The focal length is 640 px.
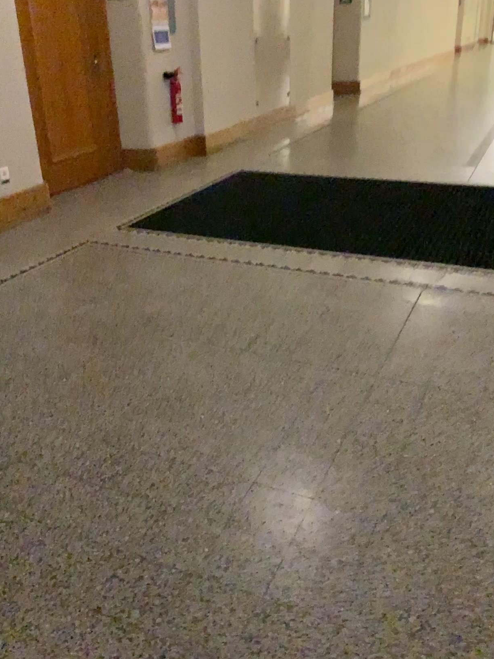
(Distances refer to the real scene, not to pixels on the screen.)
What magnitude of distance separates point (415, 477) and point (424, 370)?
691 millimetres

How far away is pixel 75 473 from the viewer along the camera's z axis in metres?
2.11

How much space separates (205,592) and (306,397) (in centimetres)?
97

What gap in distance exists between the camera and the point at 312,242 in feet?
13.5

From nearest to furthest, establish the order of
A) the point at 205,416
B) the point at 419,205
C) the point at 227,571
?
the point at 227,571 → the point at 205,416 → the point at 419,205

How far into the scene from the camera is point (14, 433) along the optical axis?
2.30 metres

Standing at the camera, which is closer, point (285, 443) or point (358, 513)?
point (358, 513)

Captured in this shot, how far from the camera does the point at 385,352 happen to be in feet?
9.16

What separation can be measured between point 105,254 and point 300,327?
1573 millimetres

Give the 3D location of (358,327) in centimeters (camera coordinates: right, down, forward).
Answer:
(52, -1, 301)

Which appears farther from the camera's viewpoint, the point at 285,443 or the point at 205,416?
the point at 205,416

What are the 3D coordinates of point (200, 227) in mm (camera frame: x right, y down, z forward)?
(-325, -706, 4426)

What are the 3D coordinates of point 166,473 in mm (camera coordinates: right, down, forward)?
(-261, 467, 2105)

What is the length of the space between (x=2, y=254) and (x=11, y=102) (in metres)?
1.22

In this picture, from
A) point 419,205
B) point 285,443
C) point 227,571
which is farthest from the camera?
point 419,205

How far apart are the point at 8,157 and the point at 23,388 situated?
2586 millimetres

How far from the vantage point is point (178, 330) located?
9.94ft

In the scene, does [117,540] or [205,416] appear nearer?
[117,540]

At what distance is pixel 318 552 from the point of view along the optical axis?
5.83ft

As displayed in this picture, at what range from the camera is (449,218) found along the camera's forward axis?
4.47 m

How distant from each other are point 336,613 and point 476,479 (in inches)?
27.3

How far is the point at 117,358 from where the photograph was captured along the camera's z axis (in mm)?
2803

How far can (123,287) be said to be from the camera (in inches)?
138
